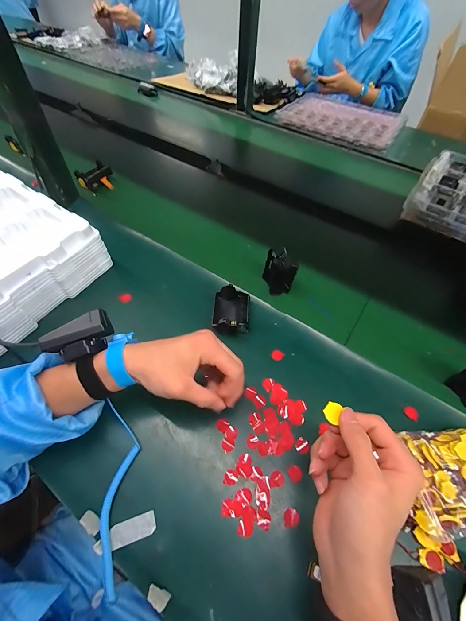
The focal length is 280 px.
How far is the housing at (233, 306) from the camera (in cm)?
42.7
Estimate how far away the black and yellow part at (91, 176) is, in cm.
66.1
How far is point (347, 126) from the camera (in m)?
0.924
